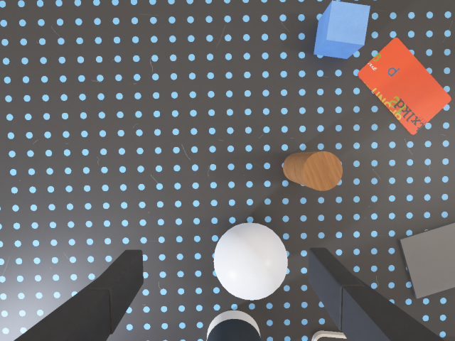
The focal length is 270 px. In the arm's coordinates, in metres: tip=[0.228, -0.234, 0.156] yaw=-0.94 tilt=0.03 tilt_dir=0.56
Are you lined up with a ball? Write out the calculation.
Ball: pixel (250, 261)
Going straight down, the gripper lands at: (225, 208)
Error right in the picture: about 0.020 m
Error up in the picture: about -0.031 m
Picture right, in the arm's axes = (cos(yaw), sin(yaw)) = (cos(-0.94), sin(-0.94)) = (0.590, -0.808)
Picture up, in the arm's axes = (-sin(yaw), cos(yaw)) = (0.808, 0.590)
Move = error right * picture right + error up * picture up = 0.020 * (0.590, -0.808) + (-0.031) * (0.808, 0.590) = (-0.013, -0.034) m
New position = tip + move = (0.228, -0.234) + (-0.013, -0.034) = (0.215, -0.268) m
Distance to move = sqrt((-0.013)^2 + (-0.034)^2) = 0.036 m
Lined up (within 0.02 m)? 0.036 >= 0.02, so no
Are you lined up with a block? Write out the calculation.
Block: pixel (341, 30)
Going straight down, the gripper lands at: (225, 208)
Error right in the picture: about 0.104 m
Error up in the picture: about 0.162 m
Picture right, in the arm's axes = (cos(yaw), sin(yaw)) = (cos(-0.94), sin(-0.94)) = (0.590, -0.808)
Picture up, in the arm's axes = (-sin(yaw), cos(yaw)) = (0.808, 0.590)
Move = error right * picture right + error up * picture up = 0.104 * (0.590, -0.808) + 0.162 * (0.808, 0.590) = (0.192, 0.012) m
New position = tip + move = (0.228, -0.234) + (0.192, 0.012) = (0.420, -0.222) m
Distance to move = sqrt(0.192^2 + 0.012^2) = 0.192 m
Lined up (within 0.02 m)? 0.192 >= 0.02, so no
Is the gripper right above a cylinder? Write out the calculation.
Cylinder: pixel (313, 170)
Going straight down, the gripper lands at: (225, 208)
Error right in the picture: about 0.068 m
Error up in the picture: about 0.042 m
Picture right, in the arm's axes = (cos(yaw), sin(yaw)) = (cos(-0.94), sin(-0.94)) = (0.590, -0.808)
Picture up, in the arm's axes = (-sin(yaw), cos(yaw)) = (0.808, 0.590)
Move = error right * picture right + error up * picture up = 0.068 * (0.590, -0.808) + 0.042 * (0.808, 0.590) = (0.074, -0.030) m
New position = tip + move = (0.228, -0.234) + (0.074, -0.030) = (0.302, -0.264) m
Distance to move = sqrt(0.074^2 + (-0.030)^2) = 0.080 m
Lined up (within 0.02 m)? 0.080 >= 0.02, so no
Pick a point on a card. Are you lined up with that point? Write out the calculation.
Card: pixel (404, 86)
Going straight down, the gripper lands at: (225, 208)
Error right in the picture: about 0.182 m
Error up in the picture: about 0.122 m
Picture right, in the arm's axes = (cos(yaw), sin(yaw)) = (cos(-0.94), sin(-0.94)) = (0.590, -0.808)
Picture up, in the arm's axes = (-sin(yaw), cos(yaw)) = (0.808, 0.590)
Move = error right * picture right + error up * picture up = 0.182 * (0.590, -0.808) + 0.122 * (0.808, 0.590) = (0.206, -0.075) m
New position = tip + move = (0.228, -0.234) + (0.206, -0.075) = (0.434, -0.309) m
Distance to move = sqrt(0.206^2 + (-0.075)^2) = 0.219 m
Lined up (within 0.02 m)? 0.219 >= 0.02, so no
